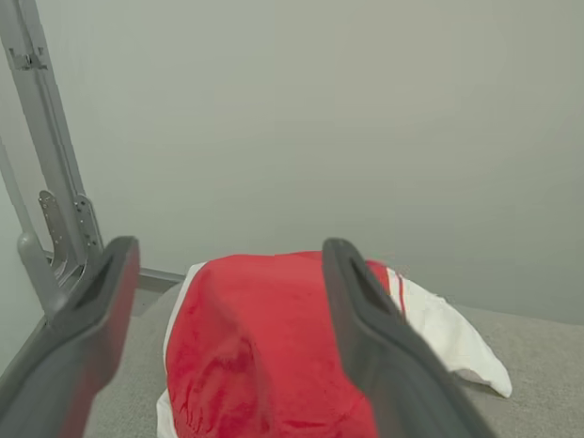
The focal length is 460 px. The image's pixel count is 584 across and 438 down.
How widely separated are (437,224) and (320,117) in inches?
8.65

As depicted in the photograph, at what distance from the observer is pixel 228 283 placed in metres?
0.272

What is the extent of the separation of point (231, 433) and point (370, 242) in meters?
0.477

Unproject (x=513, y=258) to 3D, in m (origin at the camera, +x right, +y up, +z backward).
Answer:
(0.299, -0.055, -0.674)

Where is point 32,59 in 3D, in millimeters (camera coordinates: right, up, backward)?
(-363, 227, -597)

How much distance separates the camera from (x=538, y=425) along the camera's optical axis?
12.35 inches

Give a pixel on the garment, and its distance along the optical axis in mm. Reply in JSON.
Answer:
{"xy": [271, 430], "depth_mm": 216}

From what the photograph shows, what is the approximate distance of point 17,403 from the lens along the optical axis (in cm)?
6.2

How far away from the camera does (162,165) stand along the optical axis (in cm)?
67.4

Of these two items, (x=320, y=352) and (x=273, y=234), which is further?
(x=273, y=234)

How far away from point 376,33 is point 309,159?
6.90 inches

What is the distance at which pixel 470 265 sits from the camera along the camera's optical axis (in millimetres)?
690

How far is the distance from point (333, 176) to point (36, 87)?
17.58 inches

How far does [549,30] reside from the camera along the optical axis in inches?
20.48

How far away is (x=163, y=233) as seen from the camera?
744 mm

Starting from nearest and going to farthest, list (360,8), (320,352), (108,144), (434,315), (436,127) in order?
(320,352)
(434,315)
(360,8)
(436,127)
(108,144)

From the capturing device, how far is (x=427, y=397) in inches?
2.83

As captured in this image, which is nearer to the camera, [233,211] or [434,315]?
[434,315]
